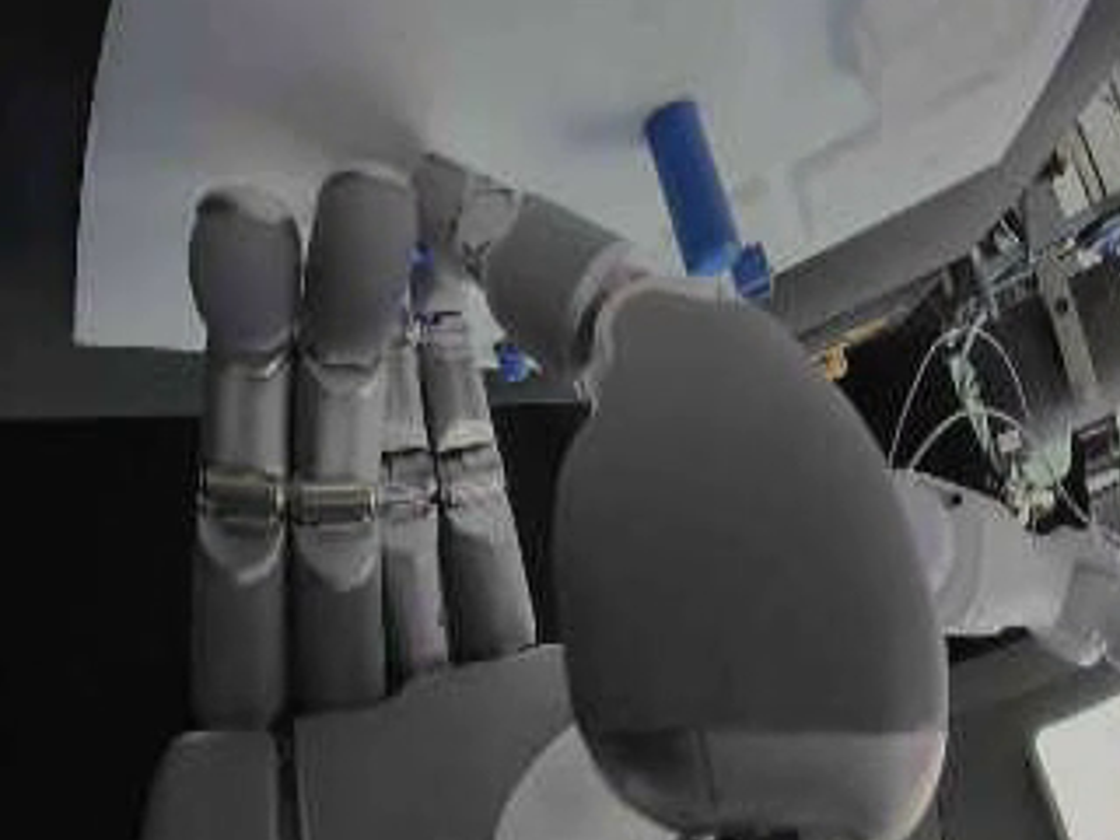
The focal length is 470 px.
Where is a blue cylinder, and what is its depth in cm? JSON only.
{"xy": [701, 215], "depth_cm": 11.3}
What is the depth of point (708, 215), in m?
0.11
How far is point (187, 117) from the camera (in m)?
0.08
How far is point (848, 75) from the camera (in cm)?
13.2
